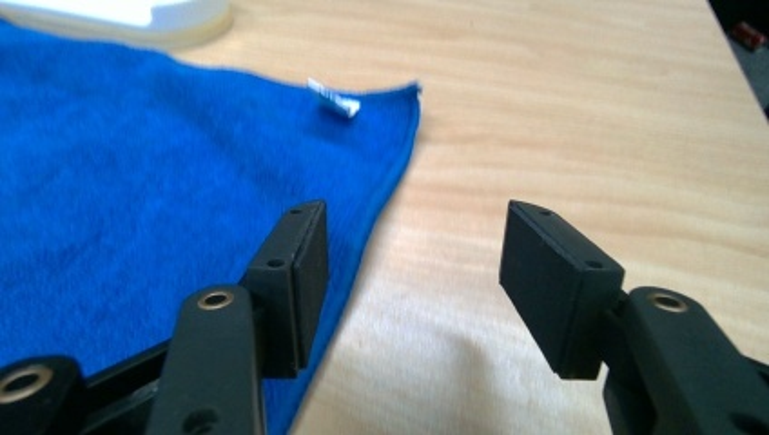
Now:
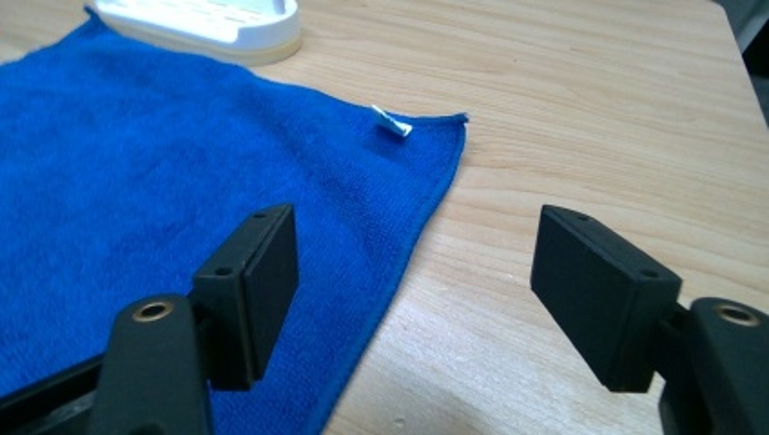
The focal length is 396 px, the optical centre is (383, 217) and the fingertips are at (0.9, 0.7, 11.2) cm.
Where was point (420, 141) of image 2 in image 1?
[369, 119]
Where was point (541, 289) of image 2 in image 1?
[507, 282]
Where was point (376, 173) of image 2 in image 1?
[317, 161]
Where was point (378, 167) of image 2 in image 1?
[320, 154]
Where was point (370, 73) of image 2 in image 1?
[312, 49]
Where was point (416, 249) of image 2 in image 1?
[369, 247]
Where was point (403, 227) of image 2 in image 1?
[351, 222]
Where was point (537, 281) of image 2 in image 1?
[505, 276]
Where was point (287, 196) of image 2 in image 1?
[215, 198]
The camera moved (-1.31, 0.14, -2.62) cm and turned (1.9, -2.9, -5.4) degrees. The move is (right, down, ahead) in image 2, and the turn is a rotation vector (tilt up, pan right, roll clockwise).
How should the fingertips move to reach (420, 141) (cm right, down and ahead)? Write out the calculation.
Match in image 1: (369, 119)
Lens distortion: small
Corrected for the turn = (369, 119) rotated by (-1.9, 2.9, 5.4) degrees = (398, 133)
Disparity in x = 398 − 420 = -22 px
Pixels from centre = 398 − 383 = 15 px
Depth = (focal length × move right − pixels from centre × move ahead) ÷ disparity = (396 × (-1.31) − 15 × (-2.62)) ÷ (-22) = (-518.76 − (-39.3)) ÷ (-22) = -479.46 ÷ (-22) = 21.8 cm
Right of the camera = (x − centre x) × depth ÷ focal length = (420 − 383) × 21.8 ÷ 396 = 2.0 cm
Down from the camera = (y − centre y) × depth ÷ focal length = (141 − 217) × 21.8 ÷ 396 = -4.2 cm
From the fingertips = (right, down, depth) − fingertips = (2.0, -4.2, 21.8) − (0.9, 0.7, 11.2) = (1.1, -4.9, 10.6) cm
Between the fingers? no
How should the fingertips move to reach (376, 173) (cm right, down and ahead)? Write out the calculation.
Match in image 1: (317, 161)
Lens distortion: small
Corrected for the turn = (317, 161) rotated by (-1.9, 2.9, 5.4) degrees = (343, 170)
Disparity in x = 343 − 376 = -33 px
Pixels from centre = 343 − 383 = -40 px
Depth = (focal length × move right − pixels from centre × move ahead) ÷ disparity = (396 × (-1.31) − (-40) × (-2.62)) ÷ (-33) = (-518.76 − 104.8) ÷ (-33) = -623.56 ÷ (-33) = 18.9 cm
Right of the camera = (x − centre x) × depth ÷ focal length = (376 − 383) × 18.9 ÷ 396 = -0.3 cm
Down from the camera = (y − centre y) × depth ÷ focal length = (173 − 217) × 18.9 ÷ 396 = -2.1 cm
From the fingertips = (right, down, depth) − fingertips = (-0.3, -2.1, 18.9) − (0.9, 0.7, 11.2) = (-1.2, -2.8, 7.7) cm
Between the fingers? no
